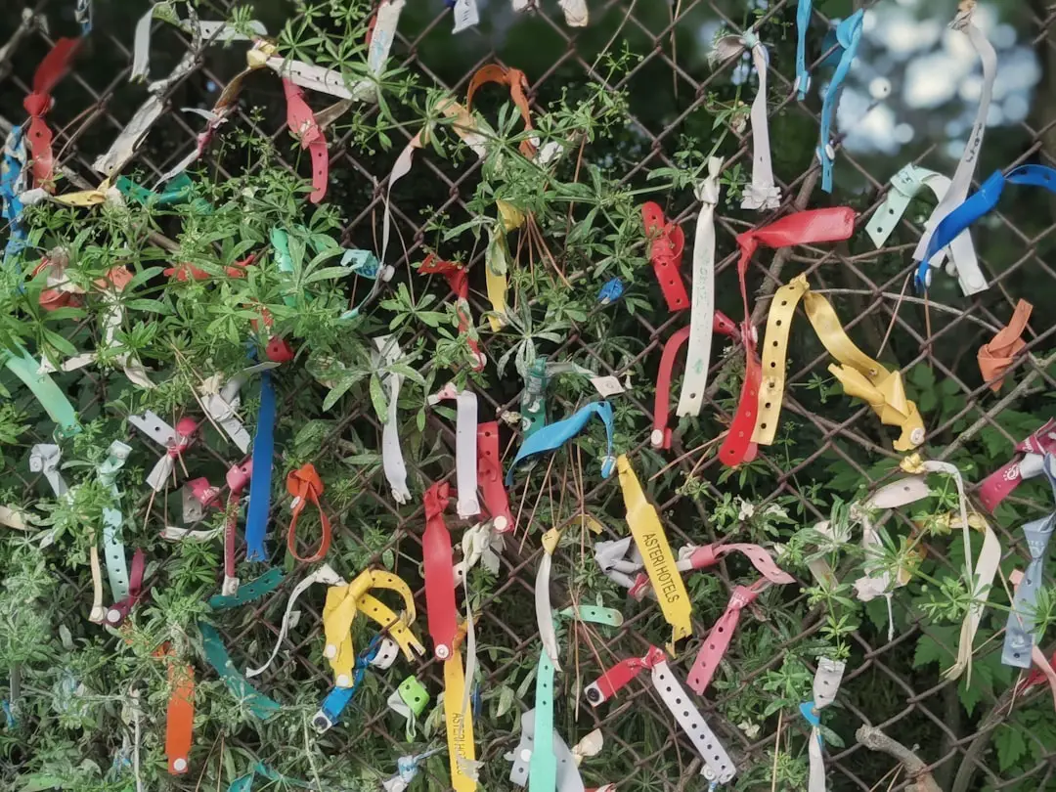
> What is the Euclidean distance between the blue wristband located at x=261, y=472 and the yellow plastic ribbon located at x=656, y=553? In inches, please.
10.7 in
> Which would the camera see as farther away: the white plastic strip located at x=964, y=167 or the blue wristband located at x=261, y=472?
the blue wristband
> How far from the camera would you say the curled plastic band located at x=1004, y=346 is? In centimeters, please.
68.9 cm
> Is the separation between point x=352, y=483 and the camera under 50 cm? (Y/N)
N
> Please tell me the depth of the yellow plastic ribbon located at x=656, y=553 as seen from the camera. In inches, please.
28.7 in
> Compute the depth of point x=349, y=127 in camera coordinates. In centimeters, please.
77.7 cm
